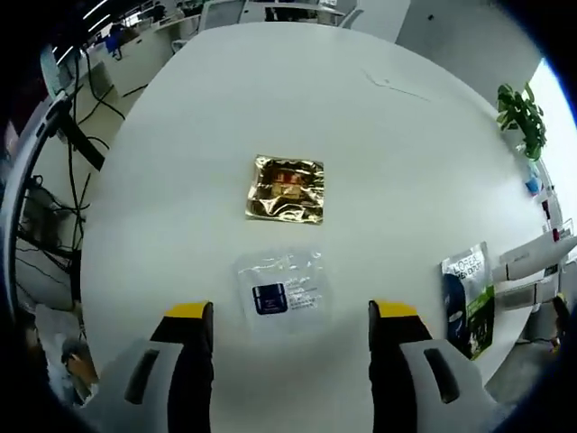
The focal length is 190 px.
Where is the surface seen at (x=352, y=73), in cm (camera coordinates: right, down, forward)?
(11.2, -26.6, 27.0)

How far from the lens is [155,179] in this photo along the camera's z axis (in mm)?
159

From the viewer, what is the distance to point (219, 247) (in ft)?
0.463

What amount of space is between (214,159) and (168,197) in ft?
0.193

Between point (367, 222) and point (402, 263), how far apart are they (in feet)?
0.166

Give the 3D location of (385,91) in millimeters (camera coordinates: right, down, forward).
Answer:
(167, -223, 257)

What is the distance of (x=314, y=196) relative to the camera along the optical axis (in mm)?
162

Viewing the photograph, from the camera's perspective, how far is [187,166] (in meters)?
0.167

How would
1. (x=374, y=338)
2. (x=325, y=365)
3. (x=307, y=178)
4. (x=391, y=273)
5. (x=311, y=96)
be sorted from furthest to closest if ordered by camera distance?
1. (x=311, y=96)
2. (x=307, y=178)
3. (x=391, y=273)
4. (x=325, y=365)
5. (x=374, y=338)

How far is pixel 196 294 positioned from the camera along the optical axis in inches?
4.95

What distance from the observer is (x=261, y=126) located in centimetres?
19.1

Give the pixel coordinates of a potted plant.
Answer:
(521, 113)

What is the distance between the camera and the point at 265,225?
5.93 inches

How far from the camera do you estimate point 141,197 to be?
0.151m

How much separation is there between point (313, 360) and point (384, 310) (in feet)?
0.240

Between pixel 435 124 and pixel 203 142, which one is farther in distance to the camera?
pixel 435 124

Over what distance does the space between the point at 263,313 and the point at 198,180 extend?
5.07 inches

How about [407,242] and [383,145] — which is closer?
[407,242]
